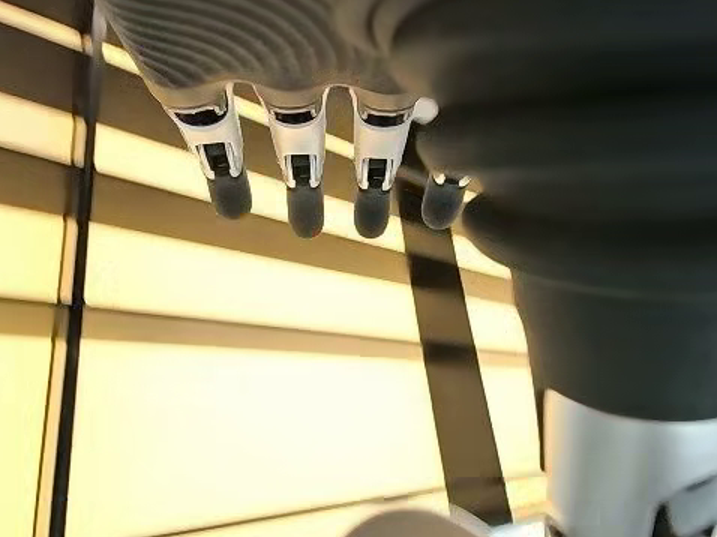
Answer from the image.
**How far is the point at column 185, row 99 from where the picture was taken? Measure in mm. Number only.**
100

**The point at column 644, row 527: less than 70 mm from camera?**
No

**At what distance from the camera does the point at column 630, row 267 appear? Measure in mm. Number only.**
69

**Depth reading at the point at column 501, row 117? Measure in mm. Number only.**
66

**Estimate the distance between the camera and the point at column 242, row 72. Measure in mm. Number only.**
90

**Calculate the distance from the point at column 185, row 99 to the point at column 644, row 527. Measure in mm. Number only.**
138

